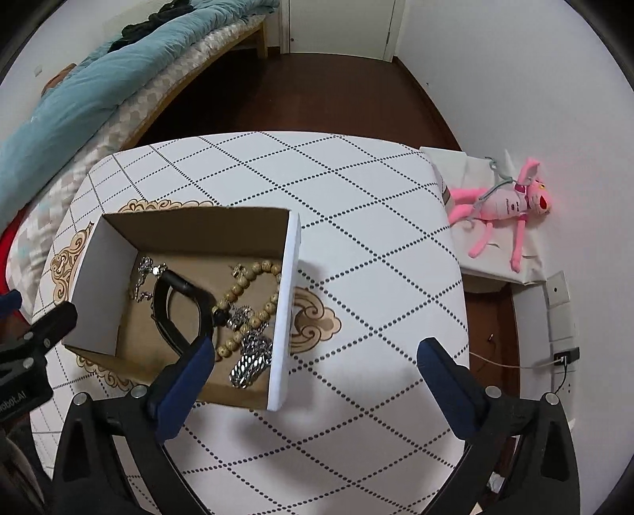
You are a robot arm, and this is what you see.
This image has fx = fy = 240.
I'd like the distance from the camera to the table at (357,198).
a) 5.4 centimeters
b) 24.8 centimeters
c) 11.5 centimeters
b
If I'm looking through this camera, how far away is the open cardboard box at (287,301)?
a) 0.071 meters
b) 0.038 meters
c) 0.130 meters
c
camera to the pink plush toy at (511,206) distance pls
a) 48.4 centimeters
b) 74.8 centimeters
a
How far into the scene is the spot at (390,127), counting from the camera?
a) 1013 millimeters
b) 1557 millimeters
a
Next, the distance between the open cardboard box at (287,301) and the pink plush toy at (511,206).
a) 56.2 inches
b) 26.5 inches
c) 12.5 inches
b
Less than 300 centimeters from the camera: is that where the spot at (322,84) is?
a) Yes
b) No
a
